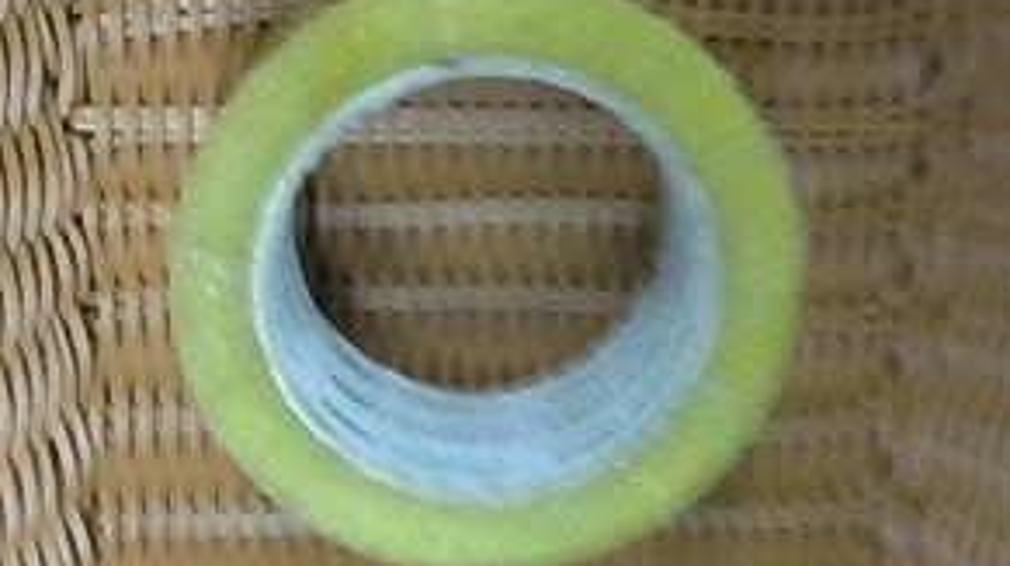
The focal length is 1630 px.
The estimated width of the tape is 0.11 m.
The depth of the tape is 0.30 m.
